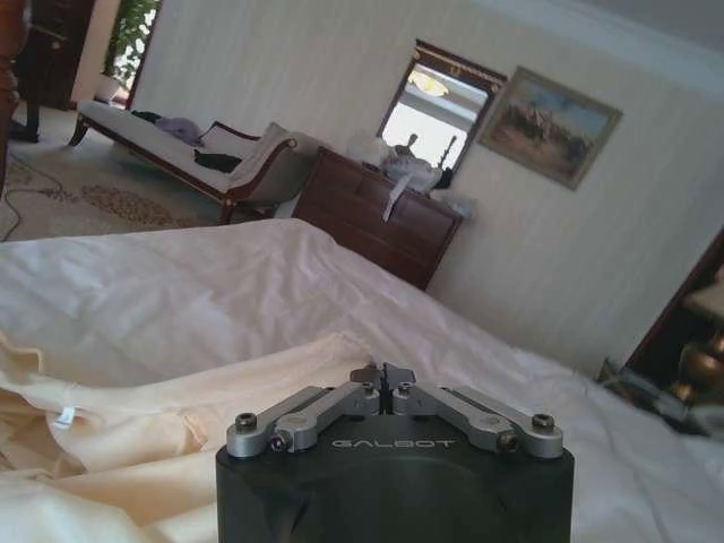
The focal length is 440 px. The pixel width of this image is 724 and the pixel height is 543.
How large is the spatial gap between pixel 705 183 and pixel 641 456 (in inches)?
111.21

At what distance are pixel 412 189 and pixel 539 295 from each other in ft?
4.328

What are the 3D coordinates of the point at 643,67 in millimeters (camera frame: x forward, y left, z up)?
(3023, -1980, 1436)

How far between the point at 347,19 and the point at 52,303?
11.835 ft

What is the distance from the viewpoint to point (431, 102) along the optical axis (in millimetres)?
3422

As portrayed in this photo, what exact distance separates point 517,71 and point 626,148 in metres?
0.957

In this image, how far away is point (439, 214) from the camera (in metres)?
3.085

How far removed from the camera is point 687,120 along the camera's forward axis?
2.997m

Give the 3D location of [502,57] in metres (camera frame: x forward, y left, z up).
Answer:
(3.270, -1.090, 1.624)

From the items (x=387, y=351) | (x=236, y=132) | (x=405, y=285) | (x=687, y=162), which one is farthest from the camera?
(x=236, y=132)

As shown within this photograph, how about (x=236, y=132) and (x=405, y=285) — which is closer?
(x=405, y=285)

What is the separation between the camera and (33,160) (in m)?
2.939

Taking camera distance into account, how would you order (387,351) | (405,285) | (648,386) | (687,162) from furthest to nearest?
(687,162) → (648,386) → (405,285) → (387,351)

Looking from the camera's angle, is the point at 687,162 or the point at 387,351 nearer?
the point at 387,351

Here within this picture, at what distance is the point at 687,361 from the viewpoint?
207.4cm

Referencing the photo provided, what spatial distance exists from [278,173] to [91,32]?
9.704 feet

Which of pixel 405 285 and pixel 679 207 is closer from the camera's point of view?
pixel 405 285

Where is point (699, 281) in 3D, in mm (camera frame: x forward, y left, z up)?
(3006, -2356, -43)

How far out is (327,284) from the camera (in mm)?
1306

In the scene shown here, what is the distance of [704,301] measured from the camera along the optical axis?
202.4 cm

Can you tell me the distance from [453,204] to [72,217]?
2.343 meters

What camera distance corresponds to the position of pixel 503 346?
5.316ft

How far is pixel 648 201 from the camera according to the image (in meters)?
3.132
